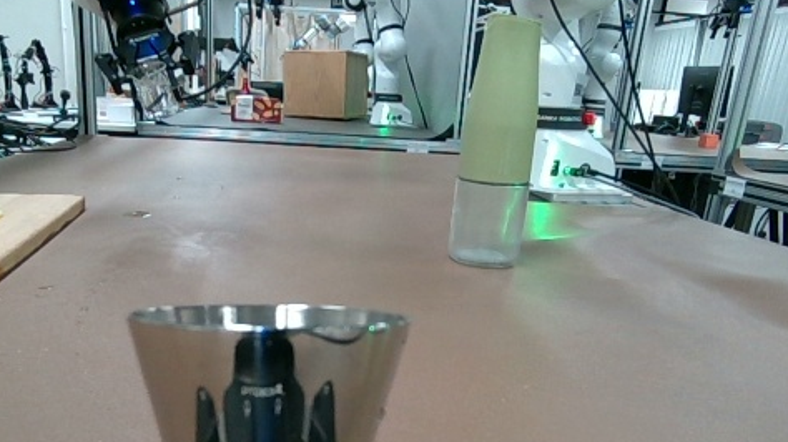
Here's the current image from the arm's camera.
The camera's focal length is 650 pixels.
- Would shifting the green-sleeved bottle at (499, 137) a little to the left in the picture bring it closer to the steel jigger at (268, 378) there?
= yes
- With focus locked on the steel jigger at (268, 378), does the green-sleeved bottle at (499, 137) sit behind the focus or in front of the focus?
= behind the focus
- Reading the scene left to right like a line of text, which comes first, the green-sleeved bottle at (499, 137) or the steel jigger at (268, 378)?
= the steel jigger
